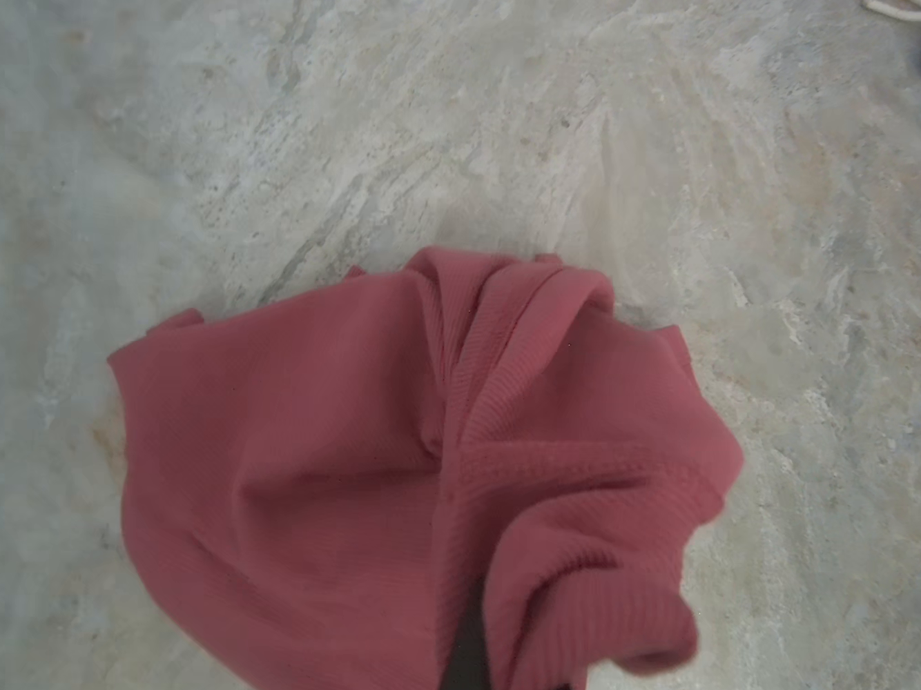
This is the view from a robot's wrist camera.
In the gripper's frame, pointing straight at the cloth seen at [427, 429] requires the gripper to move down.
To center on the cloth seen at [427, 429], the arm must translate left.
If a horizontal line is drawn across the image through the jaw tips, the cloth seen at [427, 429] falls above it.
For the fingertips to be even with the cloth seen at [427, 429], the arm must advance 85 mm.
